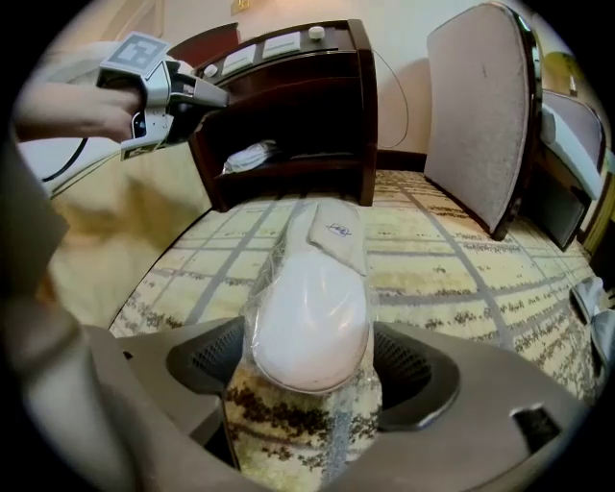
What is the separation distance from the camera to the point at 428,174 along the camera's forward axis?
518mm

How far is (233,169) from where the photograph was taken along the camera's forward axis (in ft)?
1.157

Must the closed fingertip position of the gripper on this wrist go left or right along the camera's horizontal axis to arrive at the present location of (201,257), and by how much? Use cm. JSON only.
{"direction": "left", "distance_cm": 22.7}

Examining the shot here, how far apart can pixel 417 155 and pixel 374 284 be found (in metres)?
0.899

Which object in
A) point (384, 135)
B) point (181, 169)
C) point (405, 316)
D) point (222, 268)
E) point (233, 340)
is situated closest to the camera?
point (233, 340)

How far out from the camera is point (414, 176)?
23.44 inches

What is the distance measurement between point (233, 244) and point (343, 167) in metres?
0.317

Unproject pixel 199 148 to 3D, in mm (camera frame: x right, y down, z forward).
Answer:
(-322, -304, 318)

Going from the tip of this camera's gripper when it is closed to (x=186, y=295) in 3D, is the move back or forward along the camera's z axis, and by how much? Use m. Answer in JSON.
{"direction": "forward", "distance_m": 0.095}

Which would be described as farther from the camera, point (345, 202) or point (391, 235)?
point (345, 202)

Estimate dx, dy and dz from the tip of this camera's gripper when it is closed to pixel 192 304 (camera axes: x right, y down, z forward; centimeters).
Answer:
(-17.6, 3.2, 8.2)

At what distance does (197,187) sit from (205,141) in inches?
5.92

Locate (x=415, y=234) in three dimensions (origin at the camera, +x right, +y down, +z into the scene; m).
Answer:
(0.222, -0.033, 0.260)

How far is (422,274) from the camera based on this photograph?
18.9cm

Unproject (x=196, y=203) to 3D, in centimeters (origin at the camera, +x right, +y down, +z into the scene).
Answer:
(-37.1, -15.9, 40.2)

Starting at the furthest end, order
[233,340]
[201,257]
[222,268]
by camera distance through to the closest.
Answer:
[201,257]
[222,268]
[233,340]

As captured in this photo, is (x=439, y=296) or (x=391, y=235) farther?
(x=391, y=235)

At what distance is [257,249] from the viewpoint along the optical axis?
0.275 meters

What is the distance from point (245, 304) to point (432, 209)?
1.664ft

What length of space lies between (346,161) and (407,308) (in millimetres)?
330

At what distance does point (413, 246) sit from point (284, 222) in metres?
0.280

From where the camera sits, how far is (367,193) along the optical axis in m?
0.349

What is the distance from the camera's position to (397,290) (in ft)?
0.581

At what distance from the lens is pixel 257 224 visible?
353 millimetres

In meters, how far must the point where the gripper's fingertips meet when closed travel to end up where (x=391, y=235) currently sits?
0.249

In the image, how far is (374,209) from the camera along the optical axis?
14.03 inches

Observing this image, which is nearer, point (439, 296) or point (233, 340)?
point (233, 340)
